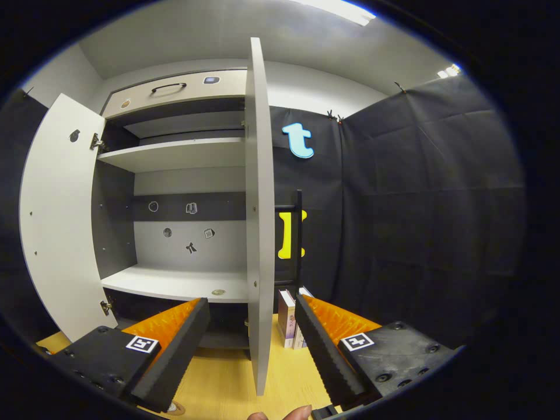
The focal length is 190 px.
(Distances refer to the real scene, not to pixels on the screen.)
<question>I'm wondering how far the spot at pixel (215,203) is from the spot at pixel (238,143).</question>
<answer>12.9 in.</answer>
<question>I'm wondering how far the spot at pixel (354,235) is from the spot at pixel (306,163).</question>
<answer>22.5 in.</answer>
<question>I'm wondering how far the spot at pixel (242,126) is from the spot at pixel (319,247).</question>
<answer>33.8 in.</answer>
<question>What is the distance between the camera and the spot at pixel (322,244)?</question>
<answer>43.8 in.</answer>
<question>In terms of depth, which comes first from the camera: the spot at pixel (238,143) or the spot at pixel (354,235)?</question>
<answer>The spot at pixel (238,143).</answer>
